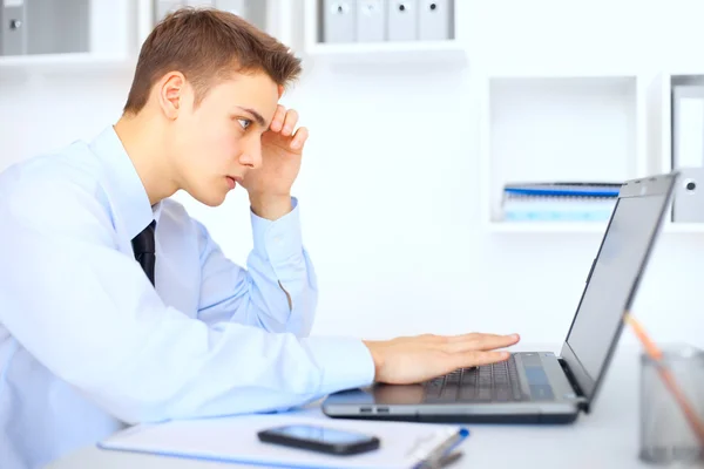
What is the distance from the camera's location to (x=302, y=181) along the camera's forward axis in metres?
2.44

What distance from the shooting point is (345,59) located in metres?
2.30

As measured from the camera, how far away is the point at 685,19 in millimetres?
2279

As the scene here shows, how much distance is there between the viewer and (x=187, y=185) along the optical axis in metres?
1.58

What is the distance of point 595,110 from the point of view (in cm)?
232

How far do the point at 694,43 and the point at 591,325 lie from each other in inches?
53.7

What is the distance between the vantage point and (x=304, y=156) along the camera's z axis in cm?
244

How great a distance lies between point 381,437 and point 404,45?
4.68 ft

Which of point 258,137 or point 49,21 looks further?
point 49,21

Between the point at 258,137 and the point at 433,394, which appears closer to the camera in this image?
the point at 433,394

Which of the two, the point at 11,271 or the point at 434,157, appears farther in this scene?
the point at 434,157

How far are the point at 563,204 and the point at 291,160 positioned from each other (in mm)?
730

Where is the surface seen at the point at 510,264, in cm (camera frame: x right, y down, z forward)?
(45, 9, 238)

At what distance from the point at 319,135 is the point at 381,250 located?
1.25 ft

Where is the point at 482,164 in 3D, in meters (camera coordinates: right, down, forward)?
(0.33, -0.18, 2.11)

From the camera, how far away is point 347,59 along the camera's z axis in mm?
2295

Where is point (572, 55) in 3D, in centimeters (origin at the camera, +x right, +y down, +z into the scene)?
(61, -50, 233)

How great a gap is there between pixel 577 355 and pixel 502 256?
3.72 feet

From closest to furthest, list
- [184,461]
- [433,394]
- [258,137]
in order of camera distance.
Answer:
1. [184,461]
2. [433,394]
3. [258,137]

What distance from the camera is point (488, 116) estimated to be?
6.98 feet

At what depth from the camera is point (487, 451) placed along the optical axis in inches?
35.2

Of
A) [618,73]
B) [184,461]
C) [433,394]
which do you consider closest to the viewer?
[184,461]

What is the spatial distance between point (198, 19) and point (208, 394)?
0.85 metres
